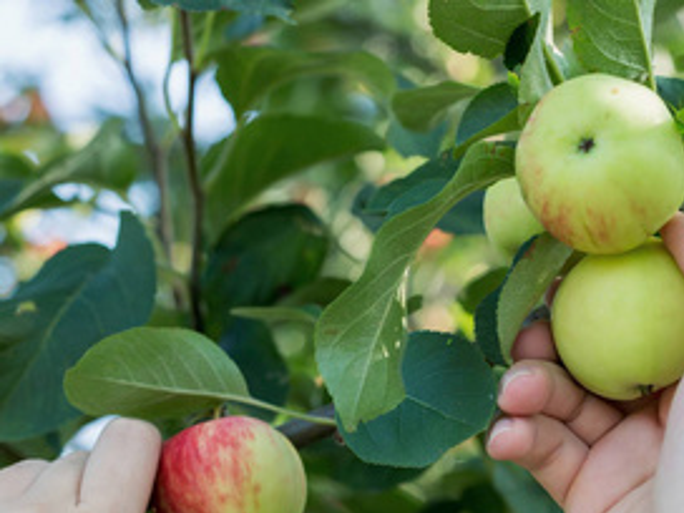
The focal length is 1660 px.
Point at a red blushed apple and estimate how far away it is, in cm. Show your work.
Pixel: (230, 489)
Edge pixels: (154, 494), (305, 481)
Span in the image = sqrt((305 - 154)^2 + (494 - 481)^2) = 152 px
Actual span ≈ 5.3 cm
Distance from the camera = focal length * actual span / span in the image = 1660 * 5.3 / 152 = 57.9 cm
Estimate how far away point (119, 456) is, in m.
0.562
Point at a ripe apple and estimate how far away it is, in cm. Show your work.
Pixel: (602, 164)
Edge pixels: (579, 76), (627, 250)
Span in the image = sqrt((627 - 579)^2 + (250 - 76)^2) = 180 px
Actual span ≈ 5.3 cm
Distance from the camera = focal length * actual span / span in the image = 1660 * 5.3 / 180 = 48.9 cm
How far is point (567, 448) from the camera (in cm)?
59.4
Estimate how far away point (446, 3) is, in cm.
52.0
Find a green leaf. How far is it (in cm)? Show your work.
Pixel: (383, 297)
Edge pixels: (335, 406), (481, 142)
Span in the image = sqrt((481 - 335)^2 + (406 - 142)^2) = 302 px
Actual span ≈ 9.4 cm
Distance from the camera = focal length * actual span / span in the image = 1660 * 9.4 / 302 = 51.7 cm
